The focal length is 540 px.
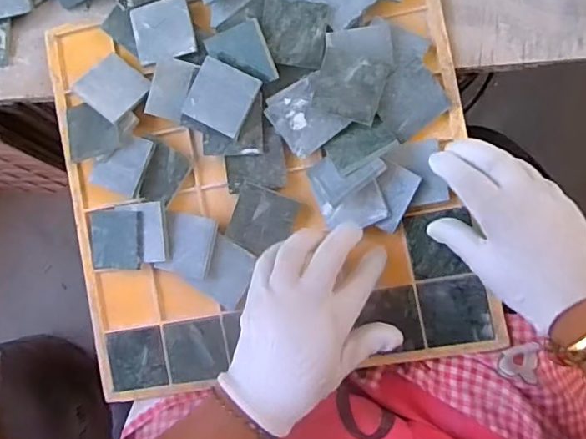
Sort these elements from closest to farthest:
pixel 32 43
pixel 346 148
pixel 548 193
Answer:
1. pixel 548 193
2. pixel 346 148
3. pixel 32 43

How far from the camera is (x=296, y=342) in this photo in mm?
364

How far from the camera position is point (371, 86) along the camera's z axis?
15.98 inches

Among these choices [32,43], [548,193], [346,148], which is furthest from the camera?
[32,43]

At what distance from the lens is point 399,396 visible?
0.44 metres

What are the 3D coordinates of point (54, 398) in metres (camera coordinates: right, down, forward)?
(-0.363, 0.271, 0.827)

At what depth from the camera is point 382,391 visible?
44.5 centimetres

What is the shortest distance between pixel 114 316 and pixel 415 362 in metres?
0.26

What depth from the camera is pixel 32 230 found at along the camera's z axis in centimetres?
106.8

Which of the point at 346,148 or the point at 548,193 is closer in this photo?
the point at 548,193

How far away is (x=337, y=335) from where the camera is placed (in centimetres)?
36.7

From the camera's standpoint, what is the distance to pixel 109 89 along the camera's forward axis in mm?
453

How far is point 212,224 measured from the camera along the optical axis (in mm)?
445

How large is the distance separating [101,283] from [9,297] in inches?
27.41

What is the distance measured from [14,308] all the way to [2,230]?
156 millimetres

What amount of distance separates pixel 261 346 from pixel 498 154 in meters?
0.21

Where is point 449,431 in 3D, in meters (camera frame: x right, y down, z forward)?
(0.116, 0.158, 0.419)

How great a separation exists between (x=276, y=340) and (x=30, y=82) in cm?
33.6

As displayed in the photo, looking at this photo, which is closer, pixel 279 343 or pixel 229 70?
pixel 279 343

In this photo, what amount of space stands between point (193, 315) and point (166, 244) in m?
0.07

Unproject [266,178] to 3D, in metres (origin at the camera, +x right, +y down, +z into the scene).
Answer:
(-0.022, -0.034, 0.441)

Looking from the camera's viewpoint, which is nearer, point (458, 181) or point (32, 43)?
point (458, 181)

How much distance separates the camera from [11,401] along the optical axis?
2.477ft
